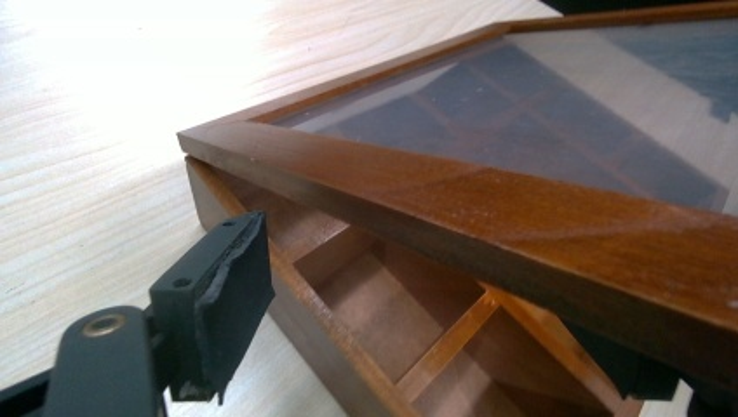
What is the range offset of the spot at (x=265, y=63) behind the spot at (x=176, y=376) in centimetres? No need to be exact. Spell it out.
Twenty-three centimetres
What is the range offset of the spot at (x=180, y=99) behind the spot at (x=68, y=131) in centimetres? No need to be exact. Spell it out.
Three centimetres
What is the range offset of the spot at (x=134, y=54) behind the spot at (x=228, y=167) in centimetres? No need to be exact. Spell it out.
Thirteen centimetres
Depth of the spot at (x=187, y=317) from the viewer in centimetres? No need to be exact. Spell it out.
Six centimetres
